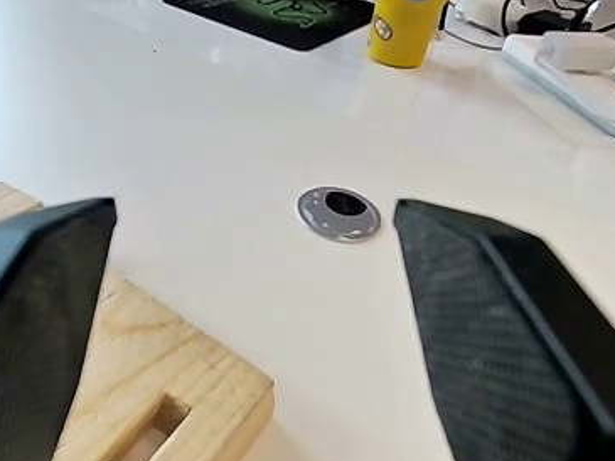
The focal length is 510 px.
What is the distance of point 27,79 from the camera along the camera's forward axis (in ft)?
1.41

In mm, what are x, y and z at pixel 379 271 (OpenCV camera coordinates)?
(43, 24, 318)

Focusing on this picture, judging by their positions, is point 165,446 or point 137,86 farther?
point 137,86

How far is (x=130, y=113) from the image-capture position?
41.5cm

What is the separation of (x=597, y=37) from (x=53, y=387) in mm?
652

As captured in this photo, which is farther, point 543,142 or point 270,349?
point 543,142

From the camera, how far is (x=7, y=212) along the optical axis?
0.27 m

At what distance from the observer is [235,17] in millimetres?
658

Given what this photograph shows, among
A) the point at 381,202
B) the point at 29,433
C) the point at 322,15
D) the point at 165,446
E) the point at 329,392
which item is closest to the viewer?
the point at 29,433

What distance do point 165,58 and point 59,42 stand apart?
116mm

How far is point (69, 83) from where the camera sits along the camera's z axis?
0.44 m

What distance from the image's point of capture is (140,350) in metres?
0.21

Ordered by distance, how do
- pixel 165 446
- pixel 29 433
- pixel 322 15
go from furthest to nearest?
pixel 322 15
pixel 165 446
pixel 29 433

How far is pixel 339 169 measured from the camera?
40.1cm

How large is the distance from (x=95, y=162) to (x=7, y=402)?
0.32 metres

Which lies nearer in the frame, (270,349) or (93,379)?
(93,379)

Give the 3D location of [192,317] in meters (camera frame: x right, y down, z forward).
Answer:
(-0.059, 0.044, 0.259)

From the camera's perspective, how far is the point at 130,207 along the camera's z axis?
0.32 metres

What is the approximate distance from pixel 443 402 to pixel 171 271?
0.22 meters

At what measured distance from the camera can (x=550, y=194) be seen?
426 mm

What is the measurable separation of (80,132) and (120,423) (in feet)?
0.87

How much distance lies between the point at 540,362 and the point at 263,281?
0.757ft

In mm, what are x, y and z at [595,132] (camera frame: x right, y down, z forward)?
(279, -98, 538)
